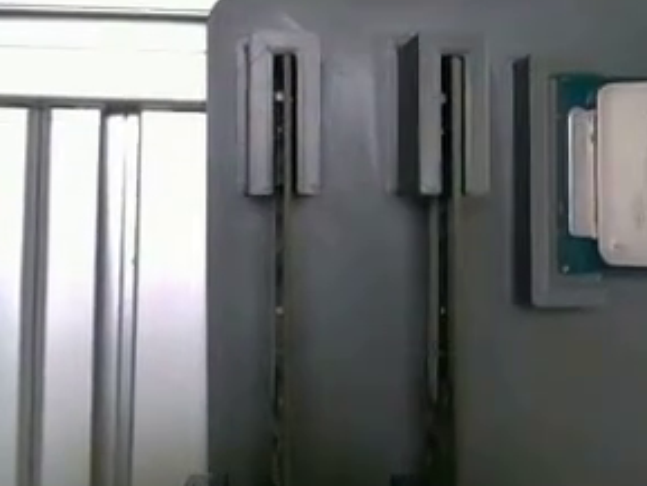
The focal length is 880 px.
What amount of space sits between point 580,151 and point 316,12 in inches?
2.68

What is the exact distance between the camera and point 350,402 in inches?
8.31

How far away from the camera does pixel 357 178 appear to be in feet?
0.683

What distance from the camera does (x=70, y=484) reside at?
0.218 meters

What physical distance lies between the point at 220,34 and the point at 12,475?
0.392ft

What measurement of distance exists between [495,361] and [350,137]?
0.207 ft

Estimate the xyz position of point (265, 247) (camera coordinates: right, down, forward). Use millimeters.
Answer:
(-14, 1, 205)

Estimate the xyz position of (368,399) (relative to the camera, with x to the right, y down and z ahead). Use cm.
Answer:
(1.0, 3.6, 21.2)

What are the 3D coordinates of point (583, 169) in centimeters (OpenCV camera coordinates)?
(5.8, -1.7, 20.3)

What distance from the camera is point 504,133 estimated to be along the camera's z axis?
8.31 inches

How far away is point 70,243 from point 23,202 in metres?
0.015

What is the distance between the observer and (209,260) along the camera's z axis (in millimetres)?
205

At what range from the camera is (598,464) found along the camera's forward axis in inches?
8.67

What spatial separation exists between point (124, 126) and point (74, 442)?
0.079 meters

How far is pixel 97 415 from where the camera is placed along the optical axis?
21.8cm

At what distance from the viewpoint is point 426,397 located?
8.38 inches

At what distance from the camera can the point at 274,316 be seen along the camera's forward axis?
0.206 metres
